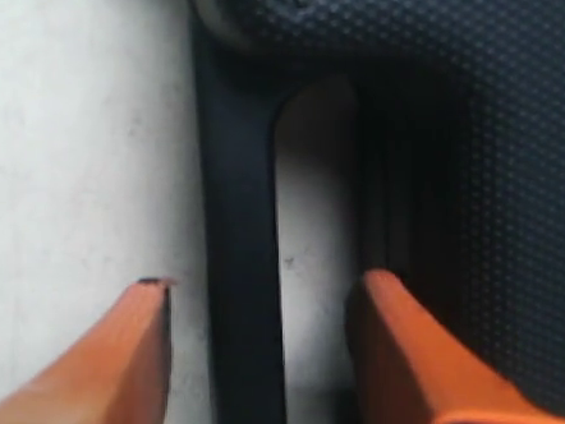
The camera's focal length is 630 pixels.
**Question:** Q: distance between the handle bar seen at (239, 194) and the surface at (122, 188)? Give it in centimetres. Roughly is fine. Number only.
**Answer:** 4

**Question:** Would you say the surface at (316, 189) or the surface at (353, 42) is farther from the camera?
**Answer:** surface at (316, 189)

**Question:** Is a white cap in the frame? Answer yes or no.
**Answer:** No

